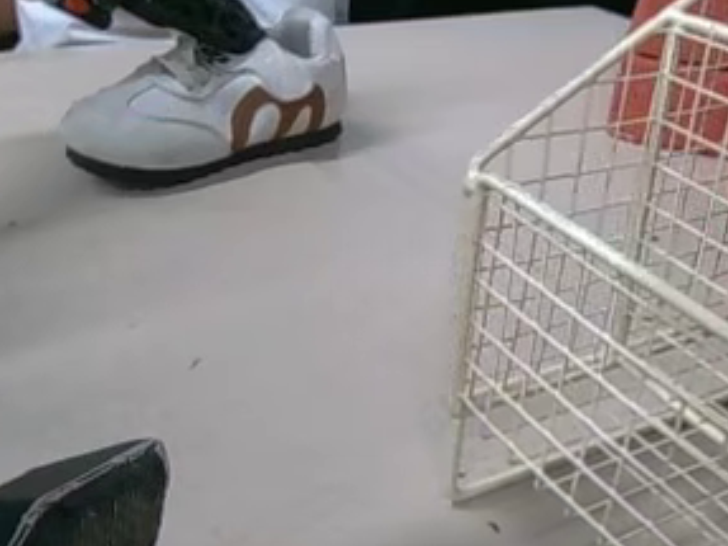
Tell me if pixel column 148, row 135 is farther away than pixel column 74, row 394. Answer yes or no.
yes

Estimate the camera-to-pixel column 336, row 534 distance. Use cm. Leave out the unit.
28.2

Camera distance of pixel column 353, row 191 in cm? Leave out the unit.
49.7

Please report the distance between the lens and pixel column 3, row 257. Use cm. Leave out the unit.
41.9

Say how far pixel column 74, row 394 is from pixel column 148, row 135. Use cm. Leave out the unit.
17.8

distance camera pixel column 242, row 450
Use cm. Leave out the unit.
31.5

